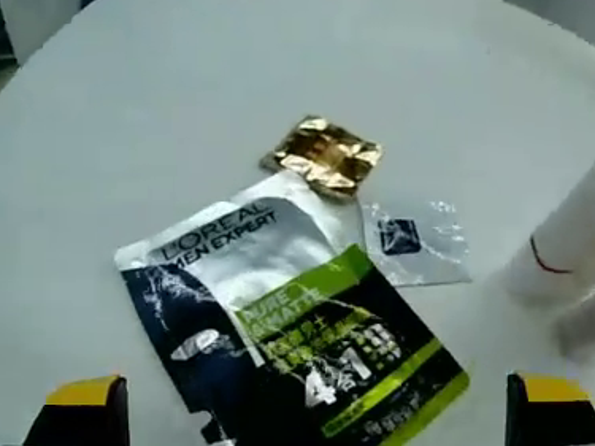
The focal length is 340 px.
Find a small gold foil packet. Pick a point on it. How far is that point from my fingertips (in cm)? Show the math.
Where the fingertips would meet: pixel (299, 366), depth ≈ 12.4 cm
Small gold foil packet: pixel (332, 159), depth ≈ 21.7 cm
Forward = object depth - fingertip depth = 21.7 - 12.4 = 9.3 cm
Right of the fingertips ≈ 2.0 cm
Down from the fingertips ≈ -10.1 cm
Total distance = √(forward² + right² + down²) = √(9.3² + 2.0² + (-10.1)²) = 13.9 cm
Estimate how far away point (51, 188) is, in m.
0.188
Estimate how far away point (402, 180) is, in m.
0.214
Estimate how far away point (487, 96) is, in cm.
30.2
